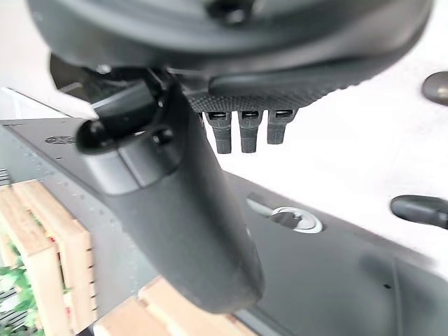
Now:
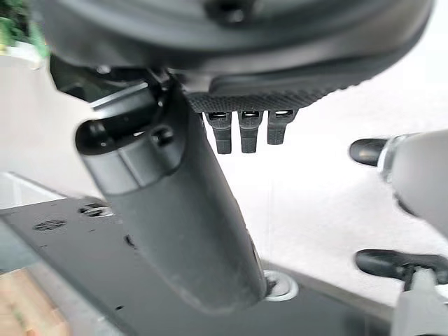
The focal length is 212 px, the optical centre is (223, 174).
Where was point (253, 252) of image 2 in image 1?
on the gripper
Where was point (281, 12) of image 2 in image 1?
on the gripper
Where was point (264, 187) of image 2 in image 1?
[306, 120]
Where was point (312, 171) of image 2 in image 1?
[371, 104]
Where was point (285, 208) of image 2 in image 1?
[326, 146]
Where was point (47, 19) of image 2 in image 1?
on the gripper
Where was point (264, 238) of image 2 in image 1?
[294, 175]
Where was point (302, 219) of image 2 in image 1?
[343, 158]
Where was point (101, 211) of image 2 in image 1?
hidden
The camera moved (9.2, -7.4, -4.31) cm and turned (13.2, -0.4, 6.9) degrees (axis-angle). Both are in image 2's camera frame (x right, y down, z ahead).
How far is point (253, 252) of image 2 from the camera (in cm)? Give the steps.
Match in image 1: it moves with the camera, so can't triangulate
Depth by eye ≈ 9.0 cm
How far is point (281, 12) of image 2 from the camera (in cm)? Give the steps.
Match in image 1: it moves with the camera, so can't triangulate
Depth by eye ≈ 4.1 cm
